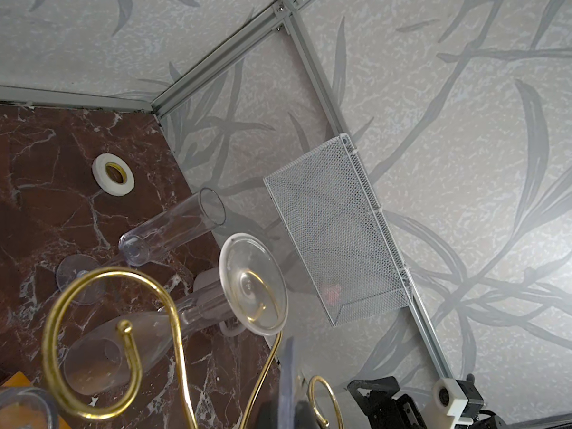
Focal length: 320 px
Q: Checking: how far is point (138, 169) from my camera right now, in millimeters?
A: 643 mm
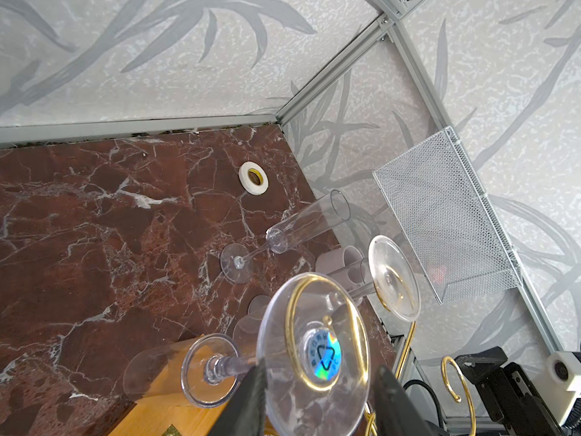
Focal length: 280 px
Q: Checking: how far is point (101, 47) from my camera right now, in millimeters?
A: 375 mm
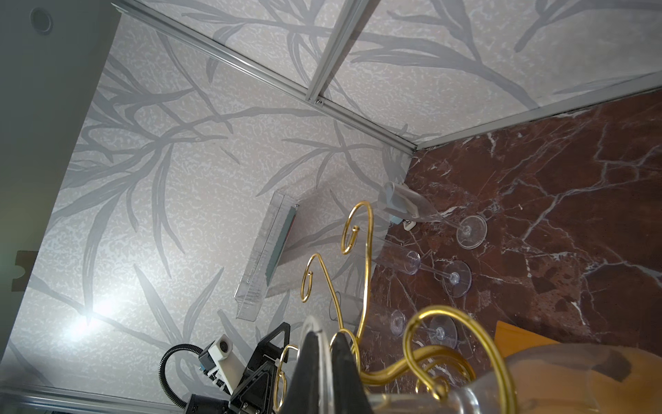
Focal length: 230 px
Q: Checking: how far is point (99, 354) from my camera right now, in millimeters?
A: 687 mm
